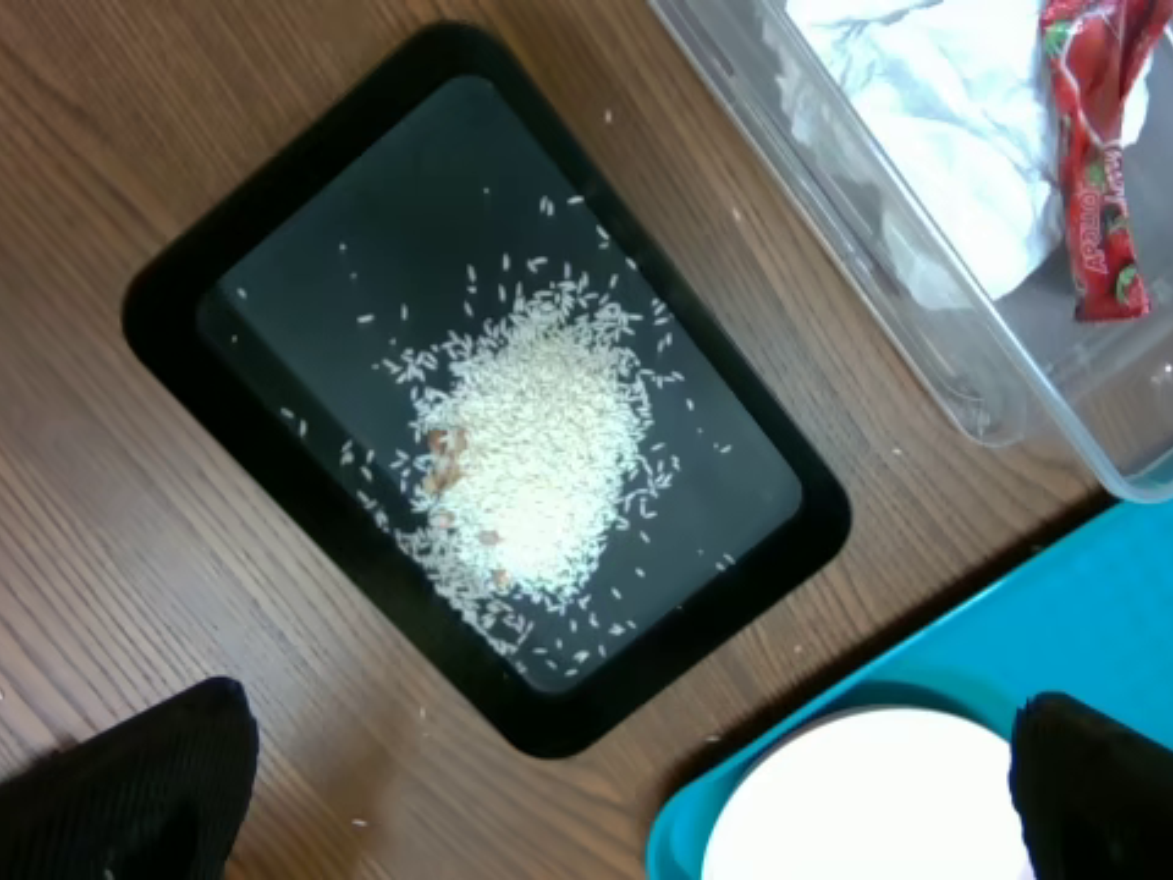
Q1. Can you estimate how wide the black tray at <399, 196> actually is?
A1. It measures about 0.206m.

